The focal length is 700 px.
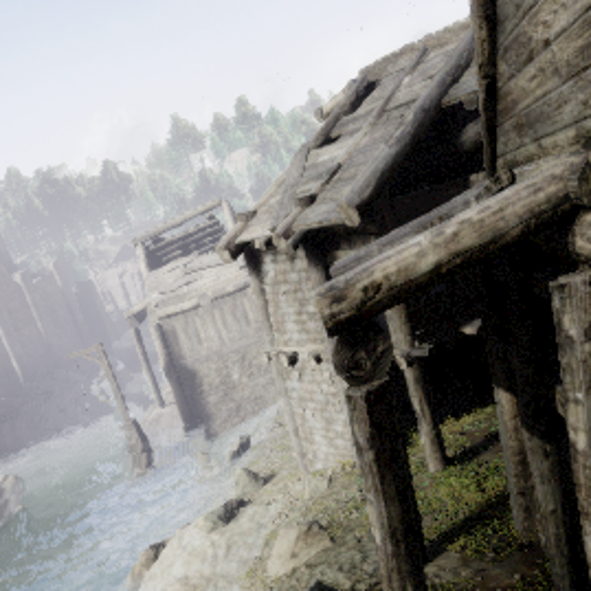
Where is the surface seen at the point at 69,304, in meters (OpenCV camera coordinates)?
(-20.87, 1.51, 68.36)

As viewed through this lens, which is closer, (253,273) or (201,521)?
(201,521)

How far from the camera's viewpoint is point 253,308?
3285 cm

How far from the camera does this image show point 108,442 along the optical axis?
39.1 metres

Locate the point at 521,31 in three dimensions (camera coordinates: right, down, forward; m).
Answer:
(1.92, -2.11, 6.41)

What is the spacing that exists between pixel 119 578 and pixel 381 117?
1385 centimetres

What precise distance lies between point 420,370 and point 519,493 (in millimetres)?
4328

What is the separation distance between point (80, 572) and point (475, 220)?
19.5 meters

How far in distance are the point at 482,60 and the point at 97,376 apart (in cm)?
5963

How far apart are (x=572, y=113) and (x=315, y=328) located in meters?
11.4

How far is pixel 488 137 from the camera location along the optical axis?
28.8ft

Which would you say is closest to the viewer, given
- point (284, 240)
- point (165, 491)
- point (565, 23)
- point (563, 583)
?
point (565, 23)

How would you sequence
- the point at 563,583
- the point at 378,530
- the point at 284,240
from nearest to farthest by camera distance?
1. the point at 378,530
2. the point at 563,583
3. the point at 284,240

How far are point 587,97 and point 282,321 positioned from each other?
42.5 ft

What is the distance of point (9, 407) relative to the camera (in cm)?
5396

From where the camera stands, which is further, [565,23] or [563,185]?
[563,185]

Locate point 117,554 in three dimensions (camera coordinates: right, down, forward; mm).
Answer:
(-5540, 8080, 20999)

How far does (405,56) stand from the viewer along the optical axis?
742 inches

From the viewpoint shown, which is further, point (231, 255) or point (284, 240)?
point (231, 255)

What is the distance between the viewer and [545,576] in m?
9.53

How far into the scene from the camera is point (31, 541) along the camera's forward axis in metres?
26.3

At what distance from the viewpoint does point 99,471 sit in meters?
33.7

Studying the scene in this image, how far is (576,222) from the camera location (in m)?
5.83
